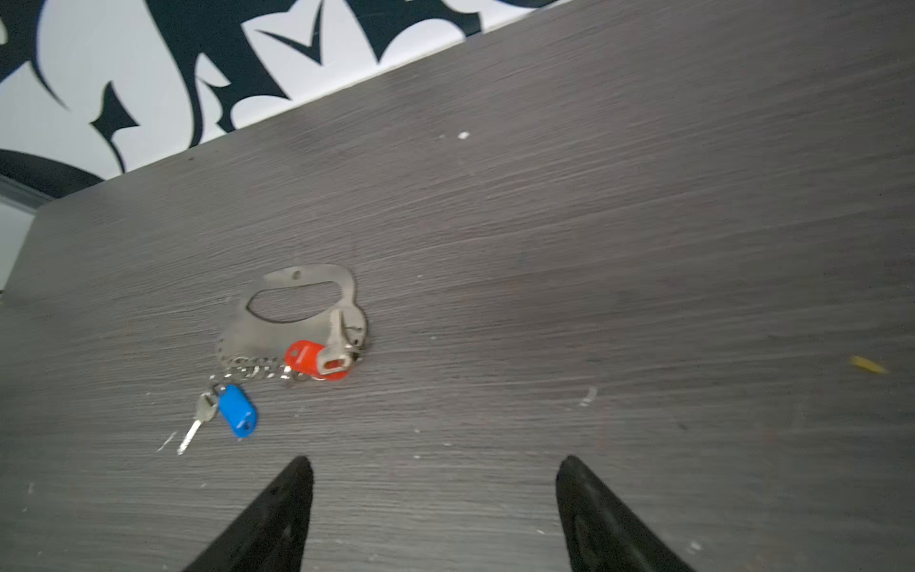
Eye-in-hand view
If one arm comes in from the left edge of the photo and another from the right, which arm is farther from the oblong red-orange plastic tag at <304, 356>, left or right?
Right.
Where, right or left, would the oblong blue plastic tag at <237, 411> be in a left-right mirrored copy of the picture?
Right.
